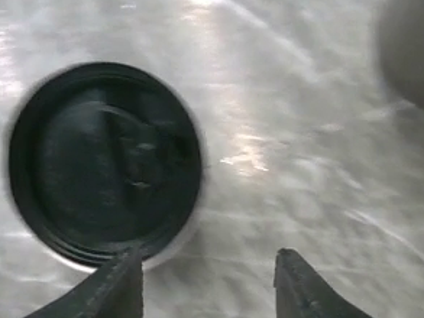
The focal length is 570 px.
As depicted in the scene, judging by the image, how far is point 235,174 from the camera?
0.38m

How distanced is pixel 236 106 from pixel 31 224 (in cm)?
17.5

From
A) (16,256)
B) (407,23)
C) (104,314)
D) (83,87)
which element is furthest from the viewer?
(16,256)

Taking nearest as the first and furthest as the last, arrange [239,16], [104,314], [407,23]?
[104,314]
[407,23]
[239,16]

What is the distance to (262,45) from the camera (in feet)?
1.30

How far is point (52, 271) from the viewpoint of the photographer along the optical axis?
371mm

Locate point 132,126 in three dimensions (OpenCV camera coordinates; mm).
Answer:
(-37, -15, 266)

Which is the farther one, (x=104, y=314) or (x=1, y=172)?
(x=1, y=172)

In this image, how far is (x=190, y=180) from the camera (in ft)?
0.86

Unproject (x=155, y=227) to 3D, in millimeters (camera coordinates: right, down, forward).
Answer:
(-26, 32, 261)

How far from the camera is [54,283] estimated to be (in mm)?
369

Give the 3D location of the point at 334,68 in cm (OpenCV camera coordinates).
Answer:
(8.5, -6.2, 39.3)

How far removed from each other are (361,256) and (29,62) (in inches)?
10.23

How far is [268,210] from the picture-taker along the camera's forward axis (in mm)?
376

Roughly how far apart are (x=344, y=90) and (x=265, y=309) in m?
0.16

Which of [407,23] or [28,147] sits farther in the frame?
[407,23]

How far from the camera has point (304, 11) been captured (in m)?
0.40

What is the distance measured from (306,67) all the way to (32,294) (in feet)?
0.78

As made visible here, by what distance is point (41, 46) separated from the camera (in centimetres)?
40.0

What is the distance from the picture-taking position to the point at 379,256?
0.37 metres

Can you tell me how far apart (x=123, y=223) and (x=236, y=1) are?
0.20 m

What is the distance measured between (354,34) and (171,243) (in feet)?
0.73

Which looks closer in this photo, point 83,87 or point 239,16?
point 83,87
